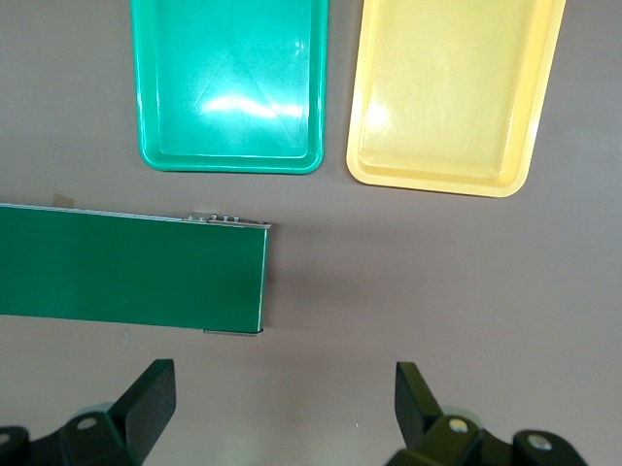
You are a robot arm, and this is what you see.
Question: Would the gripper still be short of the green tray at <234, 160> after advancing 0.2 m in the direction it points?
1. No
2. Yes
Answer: 2

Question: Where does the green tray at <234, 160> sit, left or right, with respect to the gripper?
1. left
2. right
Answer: 1

